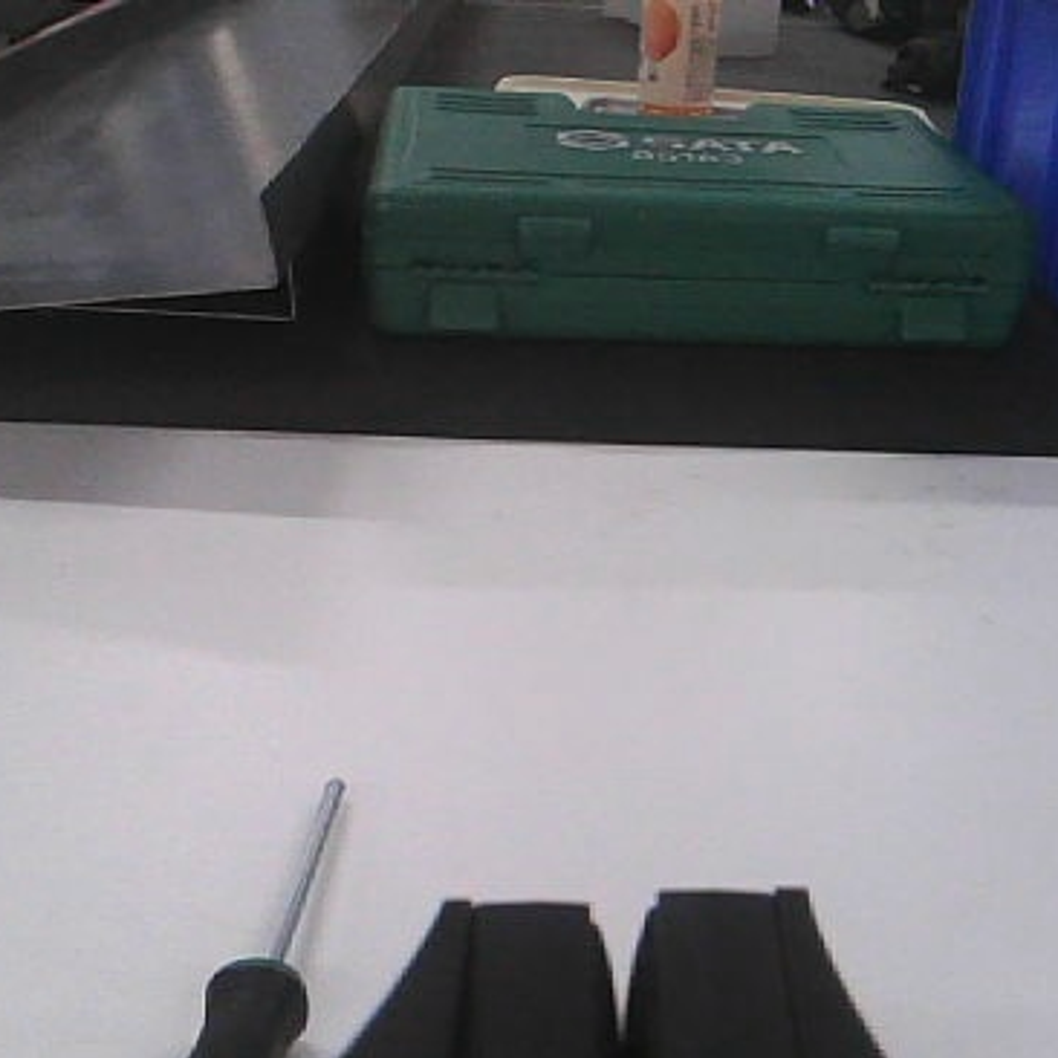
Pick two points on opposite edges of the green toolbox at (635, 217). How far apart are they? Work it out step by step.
Physical span ~ 32.9 cm
Endpoints: (369, 208), (1027, 231)
Span in pixels = sqrt((1027 - 369)**2 + (231 - 208)**2) = 658 px
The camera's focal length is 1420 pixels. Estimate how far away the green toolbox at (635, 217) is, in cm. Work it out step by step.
Distance from the camera = focal length * physical span / span in pixels = 1420 * 32.9 / 658 = 71.0 cm
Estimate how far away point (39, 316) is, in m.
0.718
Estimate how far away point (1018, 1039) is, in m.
0.386
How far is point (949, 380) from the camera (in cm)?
74.5
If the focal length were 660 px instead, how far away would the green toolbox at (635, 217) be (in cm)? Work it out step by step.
Distance from the camera = focal length * physical span / span in pixels = 660 * 32.9 / 658 = 33.0 cm
